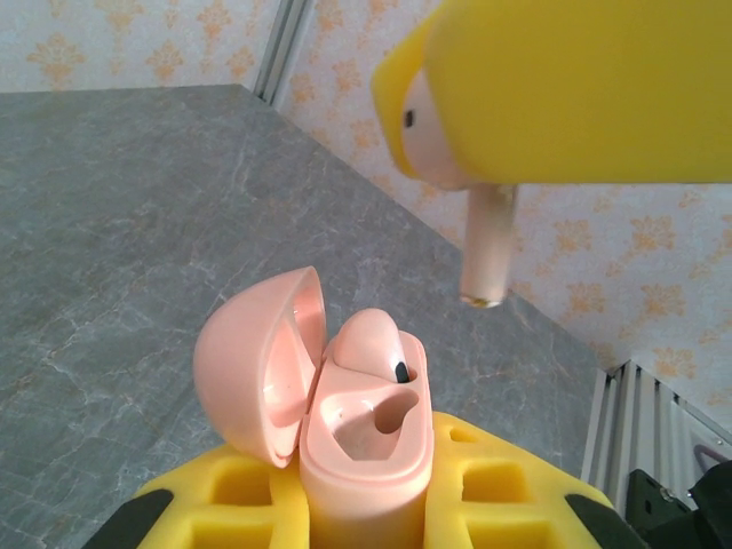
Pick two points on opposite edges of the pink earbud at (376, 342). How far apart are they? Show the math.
Physical size: about 1.2 cm
Opposite edges: (368, 373), (385, 313)
Apparent size = sqrt((385 - 368)^2 + (373 - 313)^2) = 62 px
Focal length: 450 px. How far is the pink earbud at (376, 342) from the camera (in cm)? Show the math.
Distance = focal length * physical size / apparent size = 450 * 1.2 / 62 = 8.7 cm
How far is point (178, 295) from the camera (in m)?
0.38
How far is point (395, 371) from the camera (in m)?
0.08
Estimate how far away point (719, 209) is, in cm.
53.5
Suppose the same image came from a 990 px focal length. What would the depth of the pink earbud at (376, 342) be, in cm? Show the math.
Distance = focal length * physical size / apparent size = 990 * 1.2 / 62 = 19.2 cm
